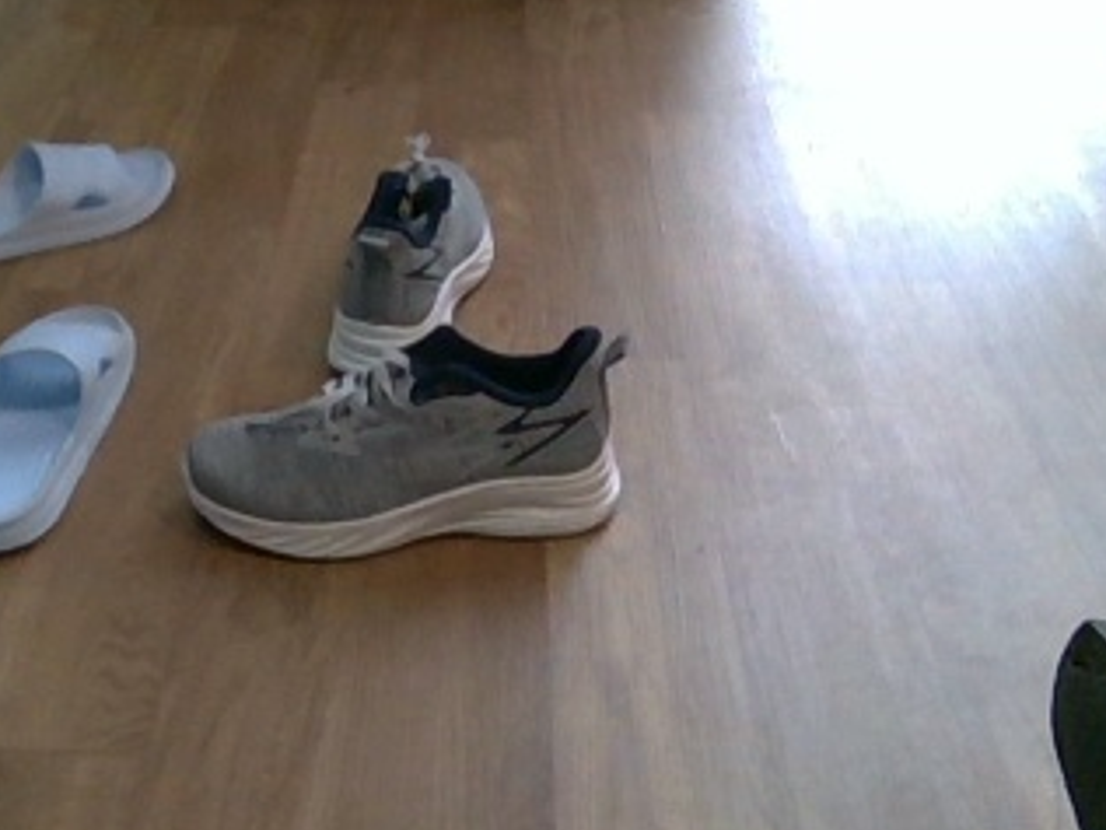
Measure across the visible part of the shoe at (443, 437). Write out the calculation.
Actual size ≈ 24.9 cm
Edges: (188, 463), (606, 421)
Size in pixels = √((606 - 188)² + (463 - 421)²) = 420 px
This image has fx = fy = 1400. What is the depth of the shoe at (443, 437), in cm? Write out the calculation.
Depth = focal length · actual size / size in pixels = 1400 · 24.9 / 420 = 83.0 cm
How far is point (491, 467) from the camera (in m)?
0.819
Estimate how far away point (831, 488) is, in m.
0.861
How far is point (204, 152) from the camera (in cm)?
127.2
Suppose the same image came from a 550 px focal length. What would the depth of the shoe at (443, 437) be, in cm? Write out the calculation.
Depth = focal length · actual size / size in pixels = 550 · 24.9 / 420 = 32.6 cm
